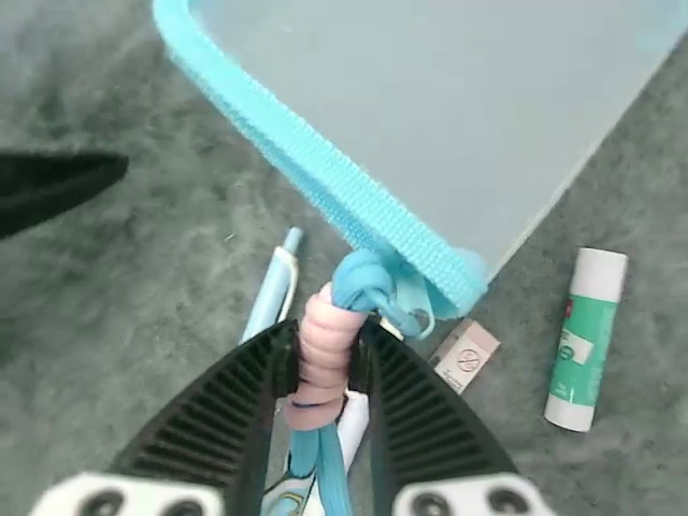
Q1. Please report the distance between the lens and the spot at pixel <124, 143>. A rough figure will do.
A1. 9 inches

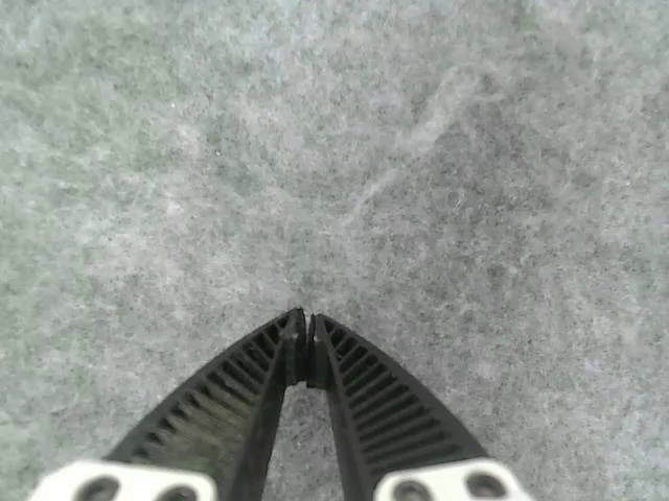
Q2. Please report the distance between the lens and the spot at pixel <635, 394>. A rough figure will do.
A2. 6 inches

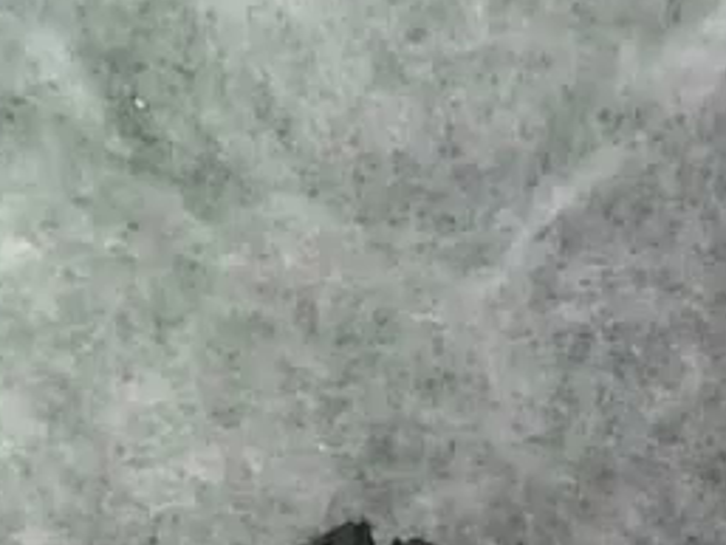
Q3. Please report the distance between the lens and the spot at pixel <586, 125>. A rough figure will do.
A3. 6 inches

